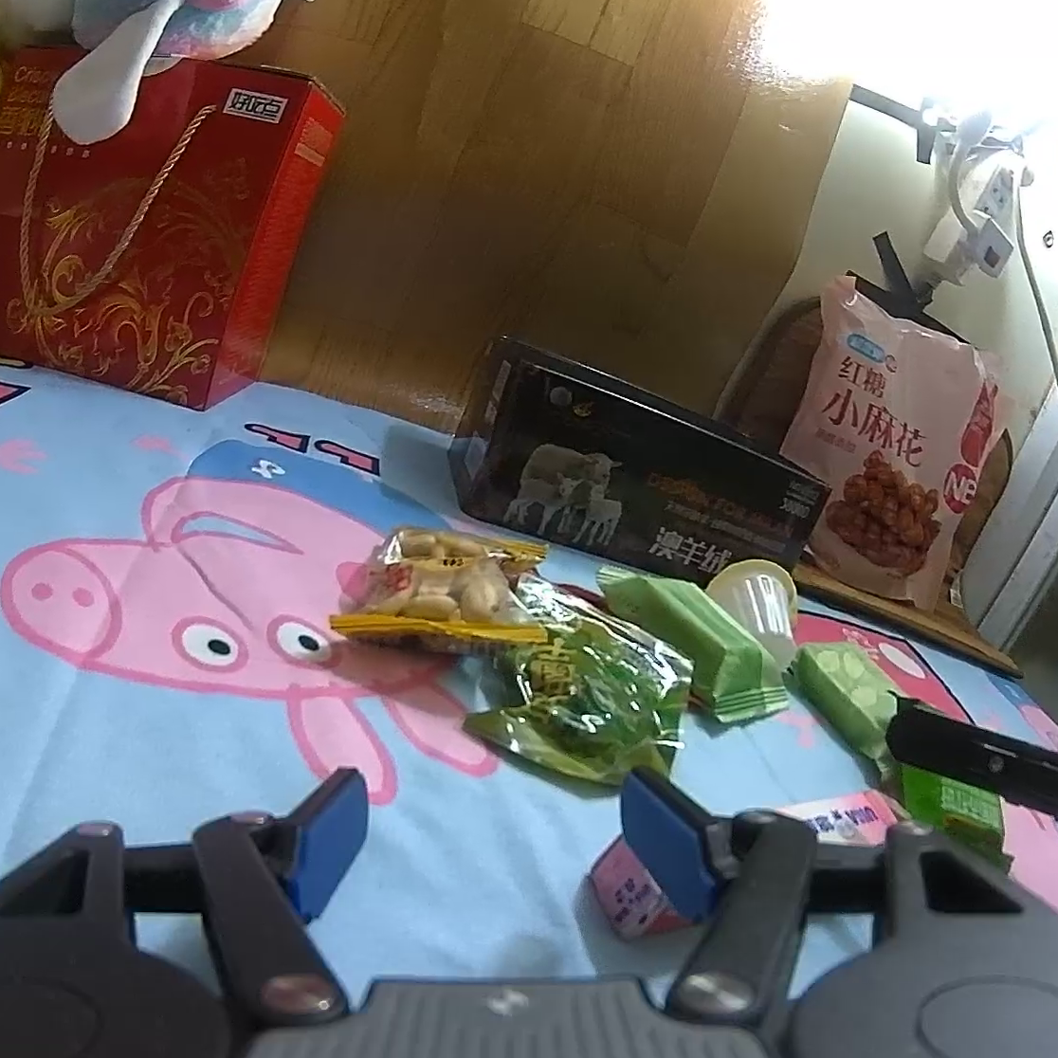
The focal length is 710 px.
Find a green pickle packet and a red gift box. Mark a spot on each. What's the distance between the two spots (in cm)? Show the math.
Green pickle packet: pixel (596, 701), depth ~ 22.1 cm
Red gift box: pixel (144, 272), depth ~ 31.7 cm
Gap in the image plane ~ 31.3 cm
Depth gap = 31.7 - 22.1 = 9.6 cm
Distance = sqrt(gap in the image plane**2 + depth gap**2) = sqrt(31.3**2 + 9.6**2) = 32.7 cm
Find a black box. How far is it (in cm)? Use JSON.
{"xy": [565, 452], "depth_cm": 34.5}
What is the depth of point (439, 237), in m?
0.442
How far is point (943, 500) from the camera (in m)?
0.505
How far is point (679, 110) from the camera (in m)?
0.403
